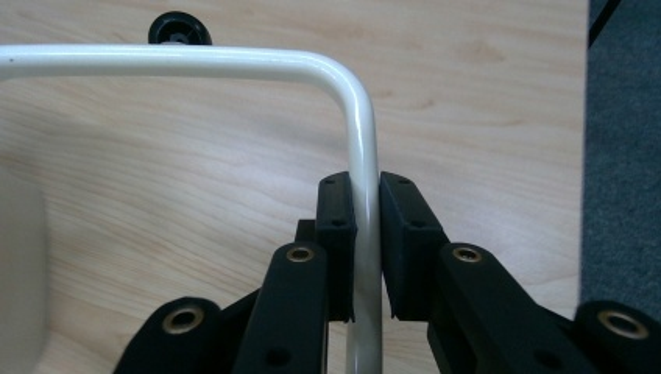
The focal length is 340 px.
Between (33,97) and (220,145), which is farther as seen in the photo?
(33,97)

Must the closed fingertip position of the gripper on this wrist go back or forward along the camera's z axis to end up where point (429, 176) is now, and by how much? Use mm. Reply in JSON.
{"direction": "forward", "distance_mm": 121}

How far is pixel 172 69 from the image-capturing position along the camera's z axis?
0.13 metres

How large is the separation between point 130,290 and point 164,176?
3.20 inches

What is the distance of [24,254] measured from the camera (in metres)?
0.21

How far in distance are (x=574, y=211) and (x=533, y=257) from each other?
4.4cm

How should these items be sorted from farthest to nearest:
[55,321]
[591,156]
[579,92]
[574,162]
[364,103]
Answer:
1. [591,156]
2. [579,92]
3. [574,162]
4. [55,321]
5. [364,103]

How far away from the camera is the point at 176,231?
22.8 centimetres

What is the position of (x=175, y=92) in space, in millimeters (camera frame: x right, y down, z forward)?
(-129, -80, 284)

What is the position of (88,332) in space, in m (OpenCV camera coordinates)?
(-0.146, 0.088, 0.203)

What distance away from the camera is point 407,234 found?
0.08m

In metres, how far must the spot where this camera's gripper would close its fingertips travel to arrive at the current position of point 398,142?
0.15

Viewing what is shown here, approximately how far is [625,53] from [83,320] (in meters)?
1.57

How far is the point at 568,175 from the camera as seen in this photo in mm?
226

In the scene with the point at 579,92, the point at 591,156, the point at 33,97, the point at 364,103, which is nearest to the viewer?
the point at 364,103

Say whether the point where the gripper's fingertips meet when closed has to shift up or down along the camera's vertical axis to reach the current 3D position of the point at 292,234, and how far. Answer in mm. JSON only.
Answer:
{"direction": "down", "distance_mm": 22}

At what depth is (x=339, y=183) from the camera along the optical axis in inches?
4.10

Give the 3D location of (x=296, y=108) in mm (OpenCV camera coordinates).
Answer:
(-25, -63, 267)

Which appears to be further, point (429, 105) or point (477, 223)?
point (429, 105)

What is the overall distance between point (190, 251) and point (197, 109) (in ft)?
0.39

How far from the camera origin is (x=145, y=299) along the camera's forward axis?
0.21 metres

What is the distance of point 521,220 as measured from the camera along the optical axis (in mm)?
215

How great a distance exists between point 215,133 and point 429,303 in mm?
225

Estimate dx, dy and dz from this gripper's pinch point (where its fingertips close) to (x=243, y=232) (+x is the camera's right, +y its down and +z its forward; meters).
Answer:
(-0.065, 0.022, 0.112)

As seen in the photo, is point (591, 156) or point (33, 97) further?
point (591, 156)

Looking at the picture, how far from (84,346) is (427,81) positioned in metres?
0.30

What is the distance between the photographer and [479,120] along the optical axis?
250 mm
